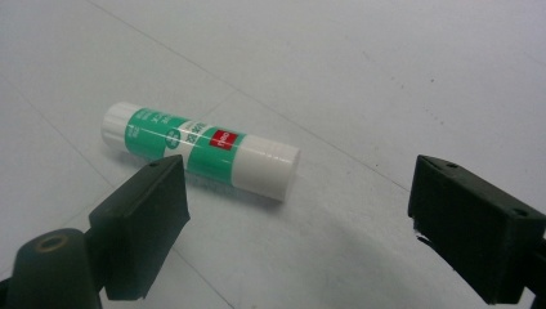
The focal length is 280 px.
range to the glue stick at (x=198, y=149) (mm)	127
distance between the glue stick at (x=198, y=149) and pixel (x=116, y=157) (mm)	56
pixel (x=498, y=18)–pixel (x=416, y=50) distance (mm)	98
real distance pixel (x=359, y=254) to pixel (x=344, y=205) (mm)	24
